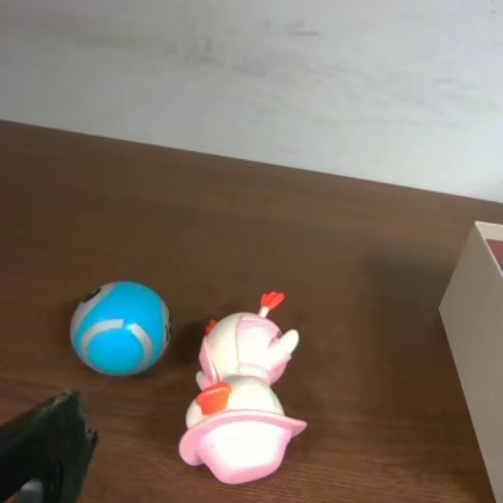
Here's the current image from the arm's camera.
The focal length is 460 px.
Q: how far till the fingertips are even with the blue ball toy at pixel (x=122, y=319)
Report lengths in centimeters.
A: about 15.0 centimeters
Q: To line the hand up with the pink-and-white toy at pixel (x=241, y=432), how far left or right, and how far up or down, in centimeters?
A: 3.5 centimeters left, 10.9 centimeters down
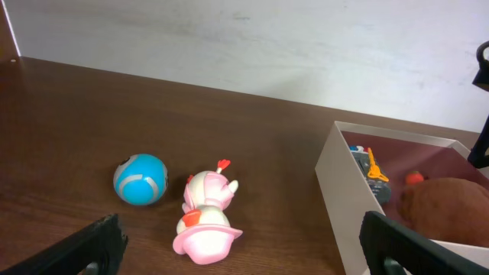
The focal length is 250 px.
Q: how far till the fingertips are even with the pink-and-white toy at pixel (x=206, y=236)
Report lengths in centimeters.
A: about 9.4 centimeters
Q: To line the hand up with the pink-and-white toy at pixel (x=206, y=236), how far left or right, and how far up or down, in centimeters?
A: 3.5 centimeters left, 10.9 centimeters down
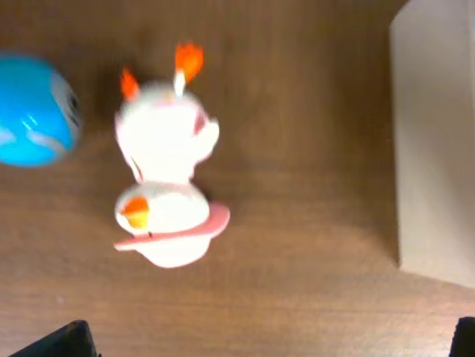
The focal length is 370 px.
Q: how far till the fingertips are even with the pink-and-white toy
Report lengths in centimeters.
A: about 13.3 centimeters
Q: To line the hand up with the pink-and-white toy, how far left or right, and how far up or down, in centimeters?
A: 6.1 centimeters left, 1.9 centimeters up
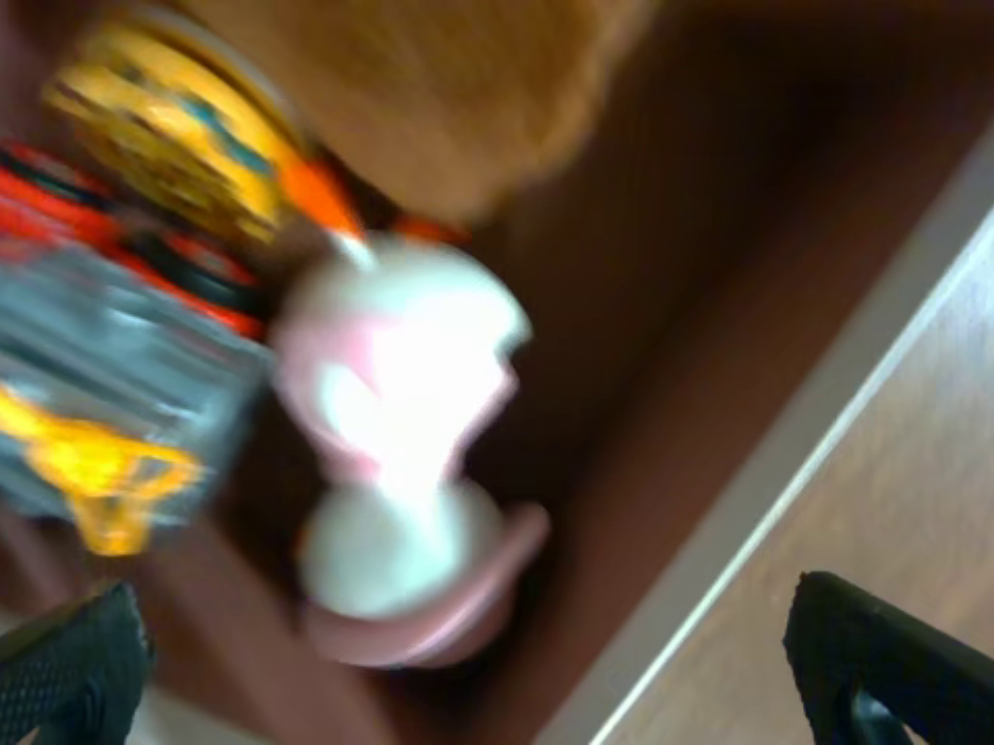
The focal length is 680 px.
Q: how far till the fingertips are even with the pink-and-white toy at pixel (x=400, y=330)
Report lengths in centimeters.
A: about 7.0 centimeters
Q: To line the hand up with the pink-and-white toy, how far left or right, and how far up or down, in centimeters?
A: 1.6 centimeters left, 1.4 centimeters up
